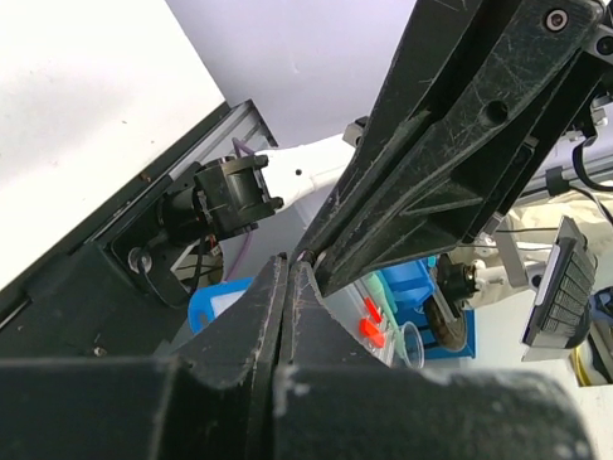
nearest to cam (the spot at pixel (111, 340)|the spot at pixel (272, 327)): The spot at pixel (272, 327)
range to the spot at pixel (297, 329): 9 centimetres
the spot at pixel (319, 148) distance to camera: 52 centimetres
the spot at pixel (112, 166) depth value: 54 centimetres
